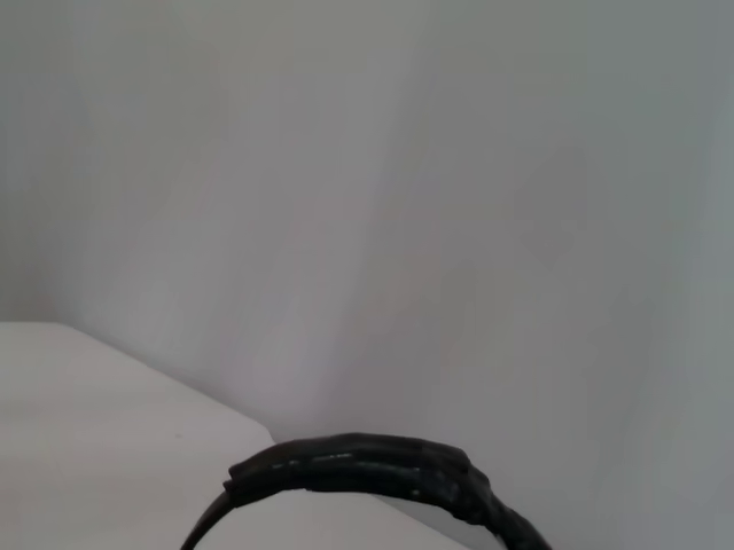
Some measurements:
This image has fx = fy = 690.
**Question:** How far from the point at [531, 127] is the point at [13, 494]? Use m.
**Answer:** 0.434 m

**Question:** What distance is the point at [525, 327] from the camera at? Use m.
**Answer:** 0.523 m

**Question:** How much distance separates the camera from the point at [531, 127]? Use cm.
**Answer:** 52.5 cm

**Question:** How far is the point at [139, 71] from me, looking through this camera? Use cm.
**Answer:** 84.7 cm

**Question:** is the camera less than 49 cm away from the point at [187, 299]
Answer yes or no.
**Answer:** no

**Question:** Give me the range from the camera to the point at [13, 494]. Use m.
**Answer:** 0.441 m

